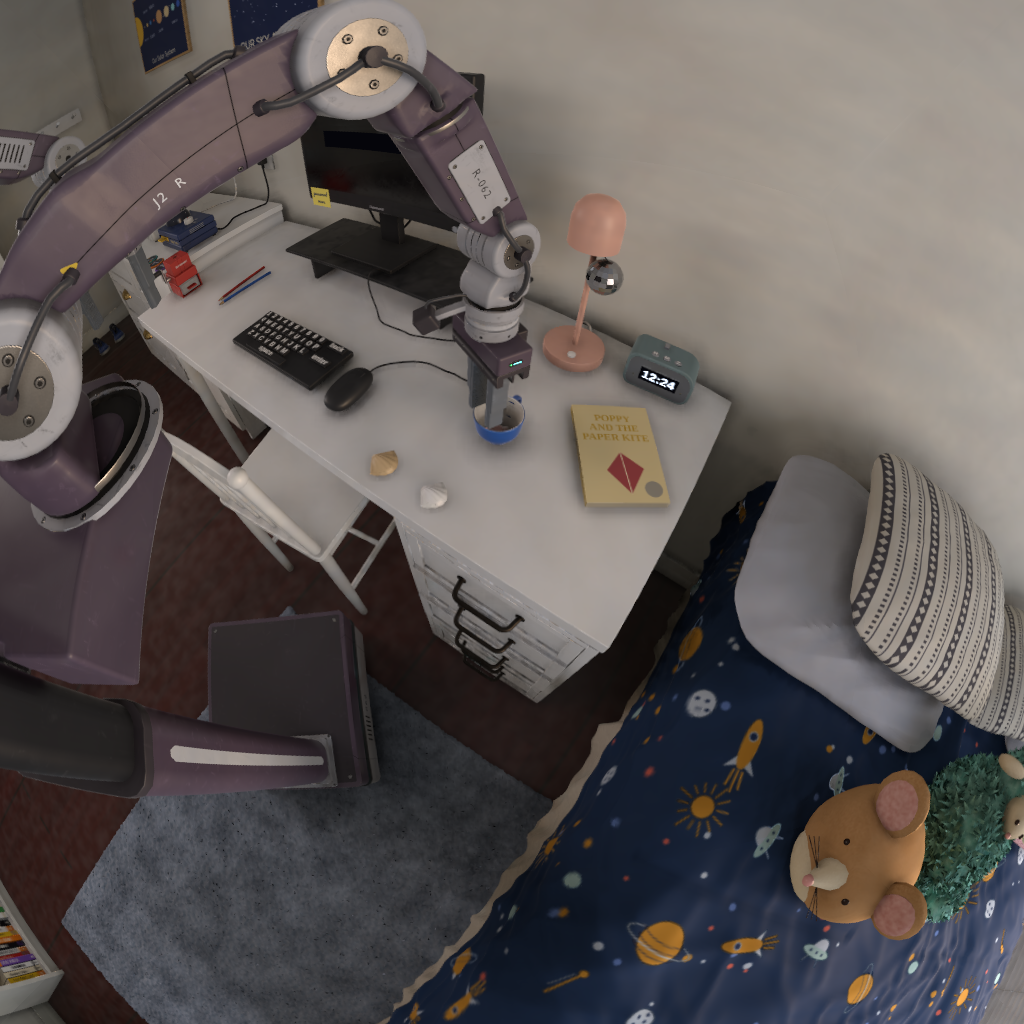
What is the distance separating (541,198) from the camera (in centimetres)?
73.0

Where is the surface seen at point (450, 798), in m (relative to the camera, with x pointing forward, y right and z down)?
(1.048, -0.164, 0.765)

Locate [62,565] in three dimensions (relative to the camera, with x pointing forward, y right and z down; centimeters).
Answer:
(20.0, -30.4, 3.6)

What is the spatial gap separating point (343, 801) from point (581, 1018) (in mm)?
884

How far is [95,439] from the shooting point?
0.827 feet

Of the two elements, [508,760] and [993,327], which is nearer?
[993,327]

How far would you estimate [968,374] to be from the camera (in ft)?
1.50

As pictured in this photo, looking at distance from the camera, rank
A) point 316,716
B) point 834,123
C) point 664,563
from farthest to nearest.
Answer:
1. point 664,563
2. point 316,716
3. point 834,123

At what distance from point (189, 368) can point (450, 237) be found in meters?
0.86

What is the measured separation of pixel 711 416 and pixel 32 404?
925mm

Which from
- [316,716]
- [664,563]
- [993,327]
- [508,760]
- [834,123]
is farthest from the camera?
[664,563]

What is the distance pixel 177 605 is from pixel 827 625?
1752 mm

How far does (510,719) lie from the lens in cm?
118.1

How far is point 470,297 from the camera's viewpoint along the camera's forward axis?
453 millimetres

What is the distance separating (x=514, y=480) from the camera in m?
0.69

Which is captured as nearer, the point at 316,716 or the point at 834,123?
the point at 834,123

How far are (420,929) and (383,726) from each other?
2.003ft

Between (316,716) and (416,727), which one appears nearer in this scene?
(316,716)

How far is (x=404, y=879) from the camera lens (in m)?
0.92

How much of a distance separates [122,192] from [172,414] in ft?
6.61

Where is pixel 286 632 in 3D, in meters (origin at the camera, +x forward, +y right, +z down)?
(1.010, -0.558, 0.298)

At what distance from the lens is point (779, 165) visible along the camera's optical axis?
1.485 feet

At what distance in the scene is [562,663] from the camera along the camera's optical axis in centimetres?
73.8
